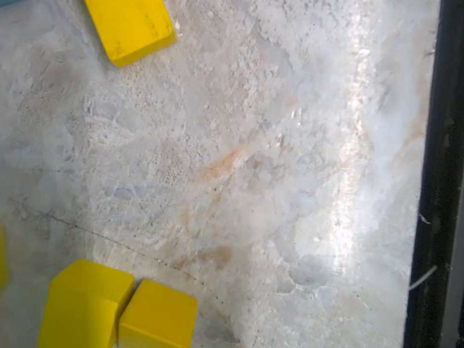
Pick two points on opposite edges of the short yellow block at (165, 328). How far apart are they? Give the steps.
Actual size ≈ 3.0 cm
Edge pixels: (124, 313), (192, 339)
Apparent size = √((192 - 124)² + (339 - 313)²) = 73 px
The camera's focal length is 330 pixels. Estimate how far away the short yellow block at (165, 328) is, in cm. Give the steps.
Distance = focal length × actual size / apparent size = 330 × 3.0 / 73 = 13.6 cm
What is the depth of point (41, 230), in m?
0.164
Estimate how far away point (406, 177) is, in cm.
15.9
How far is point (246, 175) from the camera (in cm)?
15.9
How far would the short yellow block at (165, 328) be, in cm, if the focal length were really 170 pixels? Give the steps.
Distance = focal length × actual size / apparent size = 170 × 3.0 / 73 = 7.0 cm
